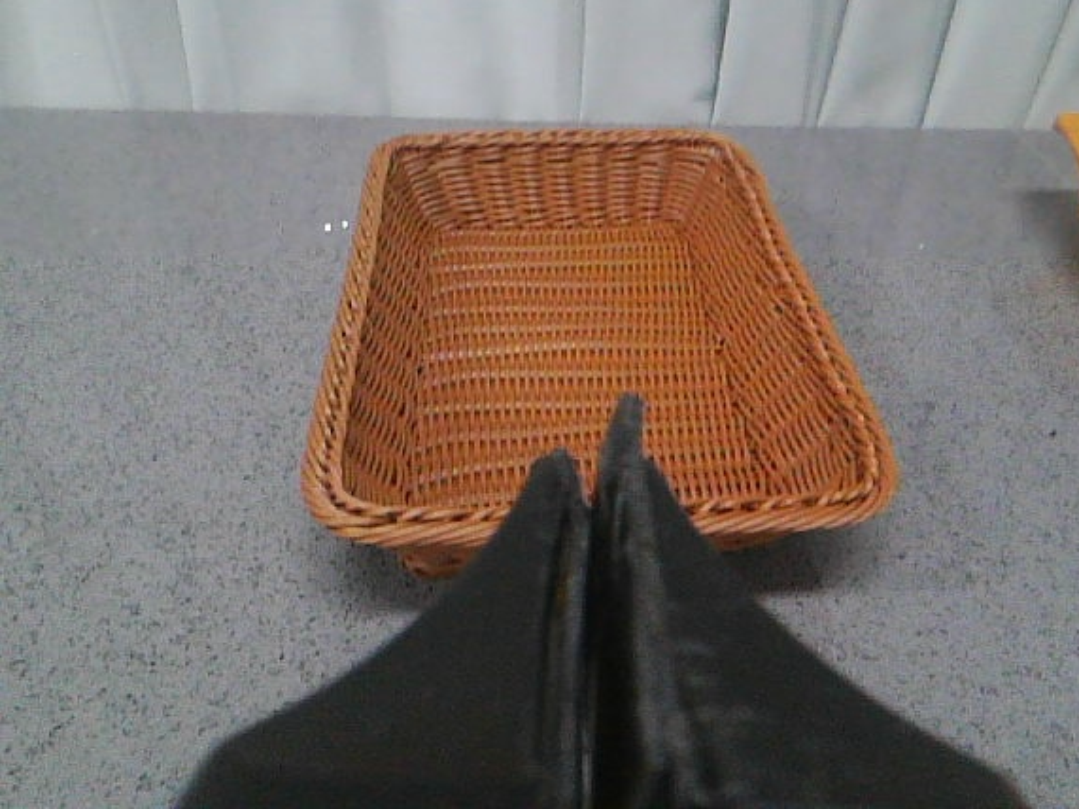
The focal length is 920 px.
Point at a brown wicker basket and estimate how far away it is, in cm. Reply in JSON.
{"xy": [537, 275], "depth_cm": 58.2}
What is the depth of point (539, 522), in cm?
9.8
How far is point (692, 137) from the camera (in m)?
0.619
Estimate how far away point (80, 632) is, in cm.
38.1
